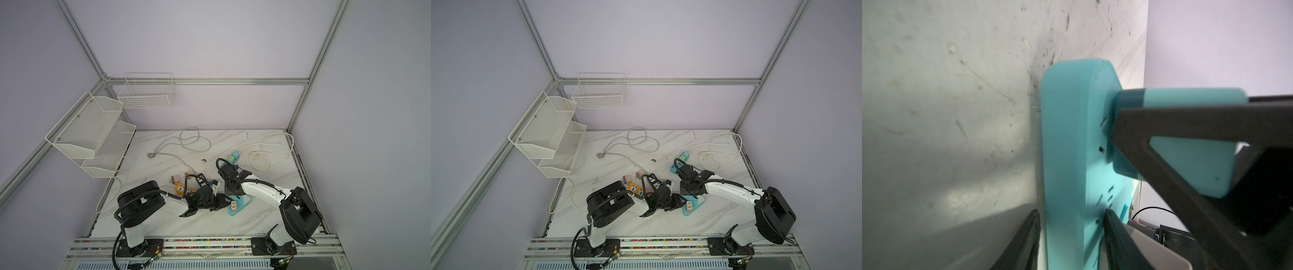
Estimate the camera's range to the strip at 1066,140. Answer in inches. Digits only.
2.8

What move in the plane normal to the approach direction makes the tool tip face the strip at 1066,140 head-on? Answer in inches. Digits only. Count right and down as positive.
-0.1, -2.1

